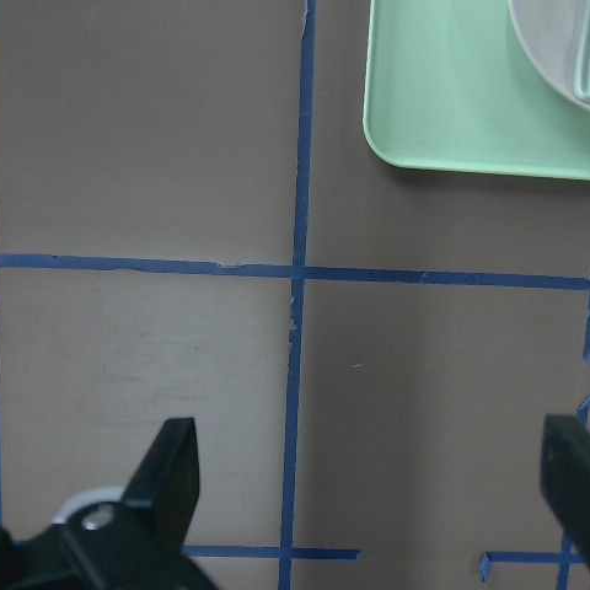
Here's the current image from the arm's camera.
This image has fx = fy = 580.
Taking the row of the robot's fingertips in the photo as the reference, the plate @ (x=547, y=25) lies above it.
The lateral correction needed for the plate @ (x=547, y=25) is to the right.
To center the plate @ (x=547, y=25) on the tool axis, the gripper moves 5.8 inches to the right and 7.1 inches up.
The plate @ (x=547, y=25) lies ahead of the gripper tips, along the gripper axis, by 12.6 inches.
